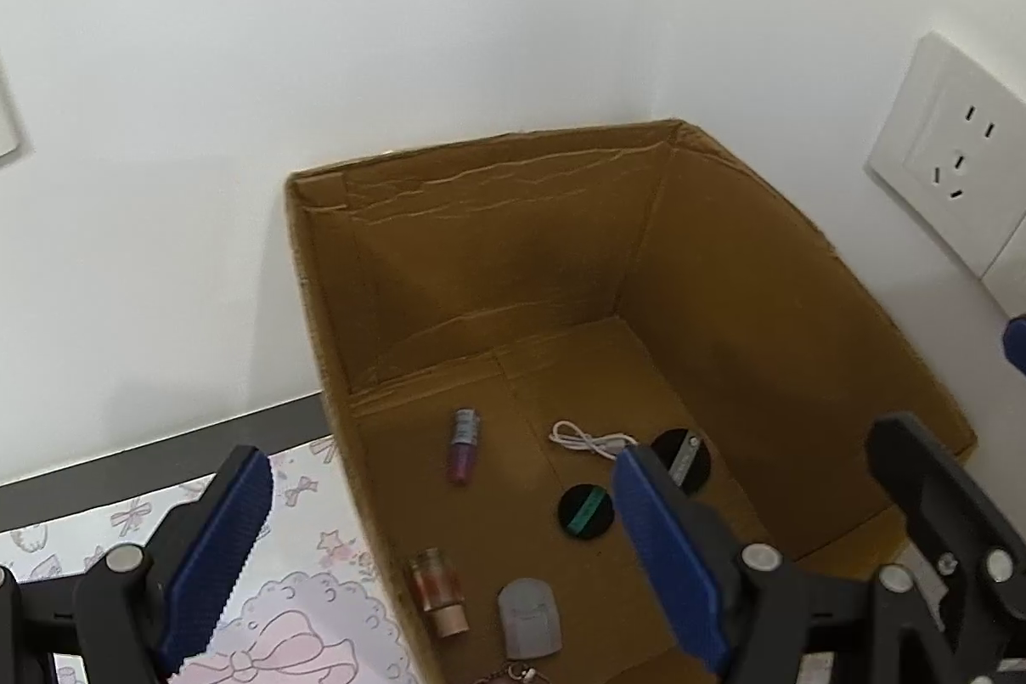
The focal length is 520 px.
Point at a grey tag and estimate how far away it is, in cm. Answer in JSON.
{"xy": [529, 618], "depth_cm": 28.7}
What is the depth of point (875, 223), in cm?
20.6
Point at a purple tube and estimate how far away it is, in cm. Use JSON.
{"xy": [463, 446], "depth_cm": 36.9}
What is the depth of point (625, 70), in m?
0.310
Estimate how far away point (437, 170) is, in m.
0.297
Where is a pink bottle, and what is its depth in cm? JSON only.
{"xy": [437, 592], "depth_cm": 29.5}
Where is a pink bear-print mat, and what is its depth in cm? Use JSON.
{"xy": [279, 667], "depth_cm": 28.3}
